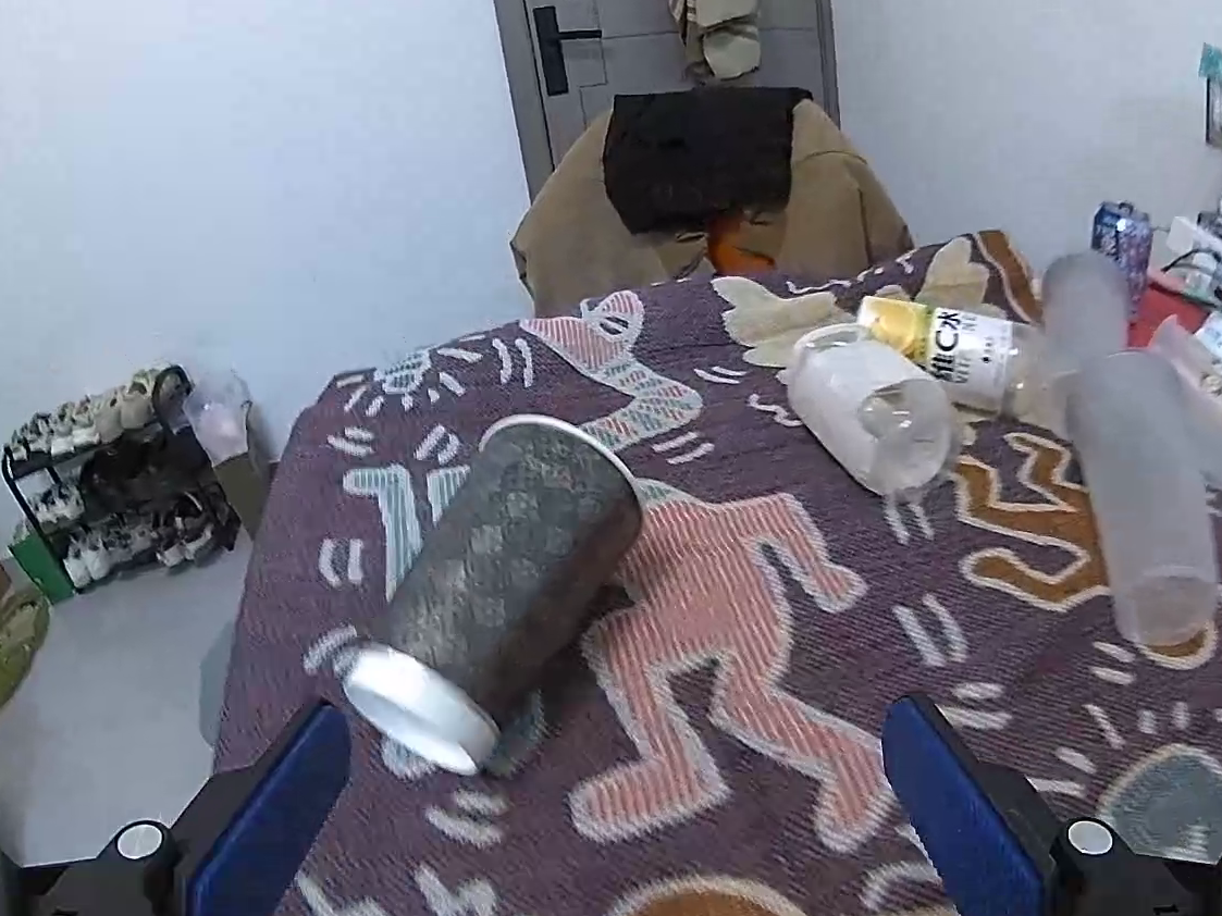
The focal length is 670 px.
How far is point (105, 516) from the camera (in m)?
1.500
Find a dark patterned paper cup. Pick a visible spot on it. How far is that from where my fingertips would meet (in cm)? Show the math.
Where the fingertips would meet: at (612, 687), depth: about 13.1 cm
Dark patterned paper cup: at (544, 516), depth: about 26.2 cm
Ahead = object depth - fingertip depth = 26.2 - 13.1 = 13.1 cm
Right of the fingertips: about -2.7 cm
Down from the fingertips: about -3.4 cm
Total distance = sqrt(ahead^2 + right^2 + down^2) = sqrt(13.1^2 + (-2.7)^2 + (-3.4)^2) = 13.8 cm
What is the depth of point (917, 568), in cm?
30.5
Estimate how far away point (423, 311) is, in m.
1.665
